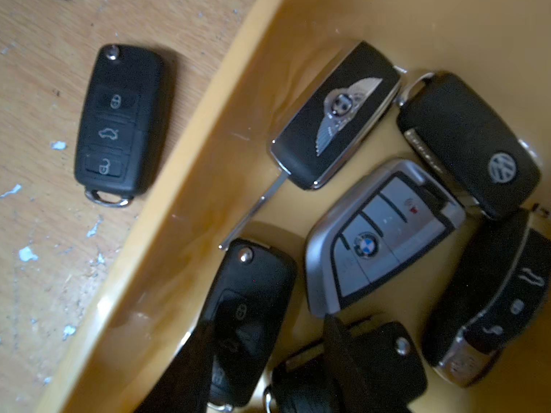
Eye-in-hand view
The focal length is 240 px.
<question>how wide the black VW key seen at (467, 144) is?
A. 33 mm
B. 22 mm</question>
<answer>A</answer>
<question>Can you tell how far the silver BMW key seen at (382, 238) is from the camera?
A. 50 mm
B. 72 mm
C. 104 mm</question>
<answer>C</answer>
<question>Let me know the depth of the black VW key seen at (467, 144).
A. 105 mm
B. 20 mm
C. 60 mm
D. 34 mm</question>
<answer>A</answer>
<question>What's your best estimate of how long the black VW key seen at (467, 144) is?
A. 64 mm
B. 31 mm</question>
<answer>A</answer>
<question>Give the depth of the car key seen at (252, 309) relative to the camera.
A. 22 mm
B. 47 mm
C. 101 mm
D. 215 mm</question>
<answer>C</answer>
